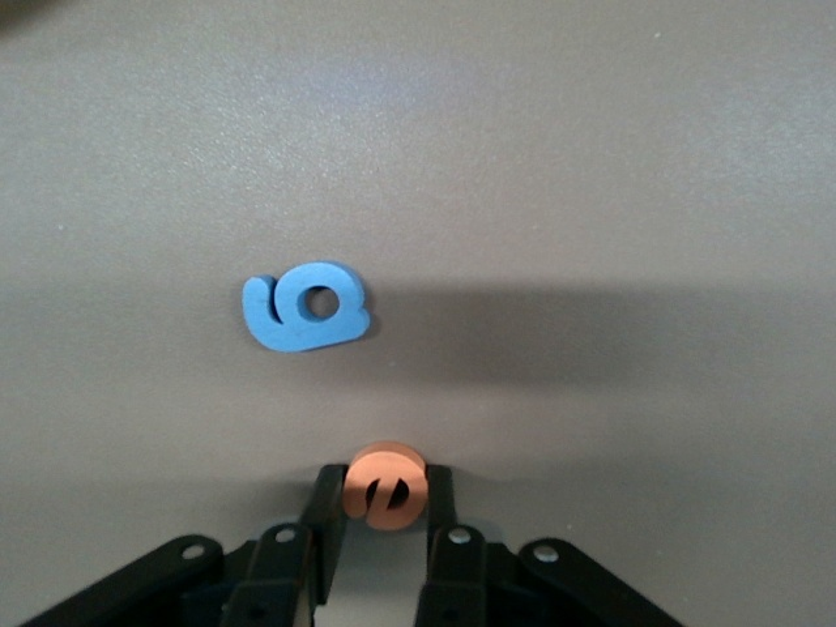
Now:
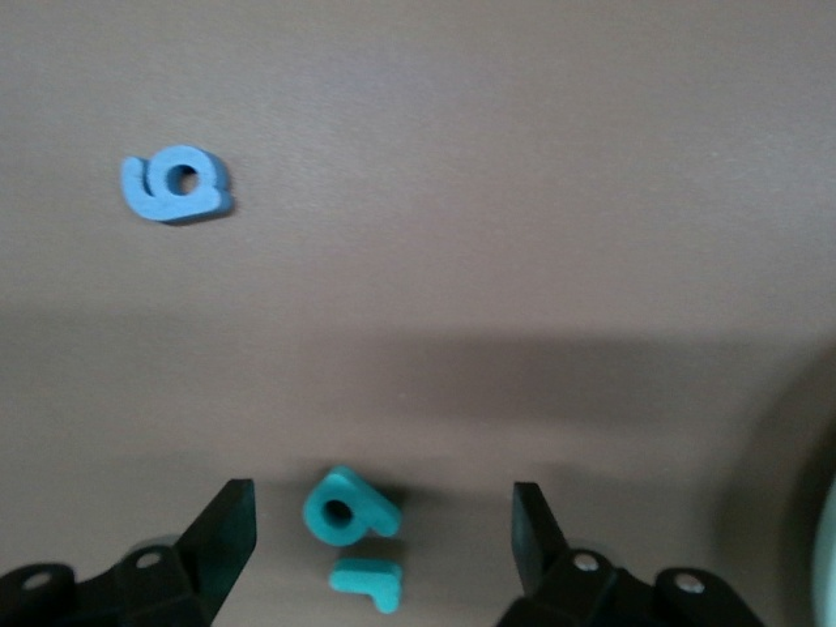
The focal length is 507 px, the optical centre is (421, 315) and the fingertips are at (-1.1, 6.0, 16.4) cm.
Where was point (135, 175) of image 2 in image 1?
[259, 300]
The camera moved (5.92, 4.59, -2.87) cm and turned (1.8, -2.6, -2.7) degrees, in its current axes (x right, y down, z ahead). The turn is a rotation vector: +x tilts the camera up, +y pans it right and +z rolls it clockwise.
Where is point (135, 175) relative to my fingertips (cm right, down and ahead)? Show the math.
Same point in image 1: (259, 300)
Lens distortion: small
With the camera's turn undone = (259, 300) rotated by (-1.8, 2.6, 2.7) degrees = (285, 309)
Parallax in x = 285 - 135 = 150 px
Pixels from centre = 285 - 421 = -136 px
Depth = (focal length * move right - pixels from centre * move ahead) / parallax = (507 * 5.92 - (-136) * (-2.87)) / 150 = (3001.44 - 390.32) / 150 = 2611.12 / 150 = 17.4 cm
Right of the camera = (x - centre x) * depth / focal length = (135 - 421) * 17.4 / 507 = -9.8 cm
Down from the camera = (y - centre y) * depth / focal length = (175 - 315) * 17.4 / 507 = -4.8 cm
From the fingertips = (right, down, depth) - fingertips = (-9.8, -4.8, 17.4) - (-1.1, 6.0, 16.4) = (-8.7, -10.8, 1.0) cm
Would the fingertips close on that exact spot? no
